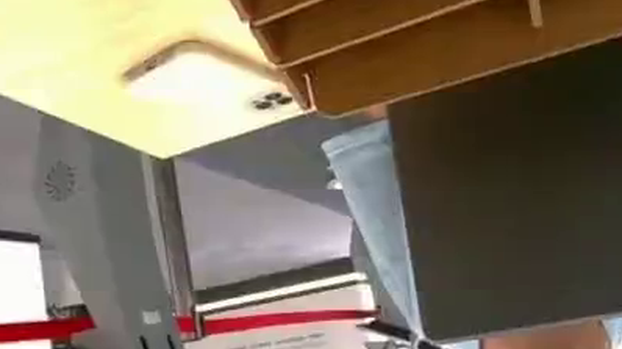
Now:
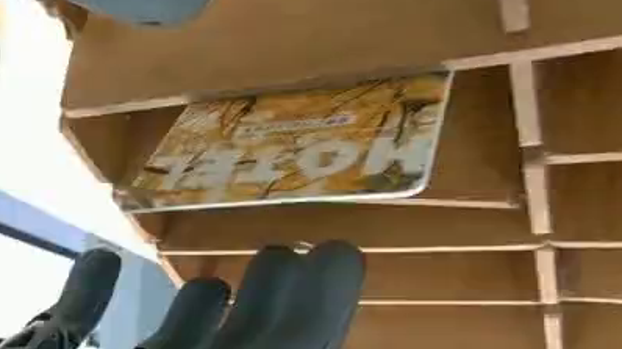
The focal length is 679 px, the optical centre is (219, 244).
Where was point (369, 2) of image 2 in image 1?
out of view
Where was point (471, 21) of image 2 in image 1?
out of view
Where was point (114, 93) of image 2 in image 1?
out of view
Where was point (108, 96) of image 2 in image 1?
out of view
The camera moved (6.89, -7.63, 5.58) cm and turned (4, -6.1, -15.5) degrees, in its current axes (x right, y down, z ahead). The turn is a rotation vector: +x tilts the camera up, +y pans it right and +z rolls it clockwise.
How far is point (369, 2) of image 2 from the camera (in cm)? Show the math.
Same point in image 1: out of view, so can't triangulate
Estimated depth ≈ 12.8 cm
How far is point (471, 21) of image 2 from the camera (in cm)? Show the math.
Same point in image 1: out of view, so can't triangulate
Estimated depth ≈ 11.8 cm
